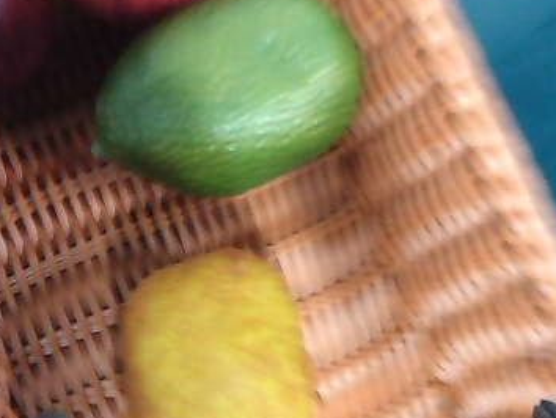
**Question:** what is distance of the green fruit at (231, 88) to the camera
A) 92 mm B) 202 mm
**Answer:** B) 202 mm

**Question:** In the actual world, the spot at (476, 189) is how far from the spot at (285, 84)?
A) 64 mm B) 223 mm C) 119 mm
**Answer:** A) 64 mm

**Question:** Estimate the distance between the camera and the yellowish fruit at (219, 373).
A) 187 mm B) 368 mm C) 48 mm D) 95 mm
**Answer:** A) 187 mm

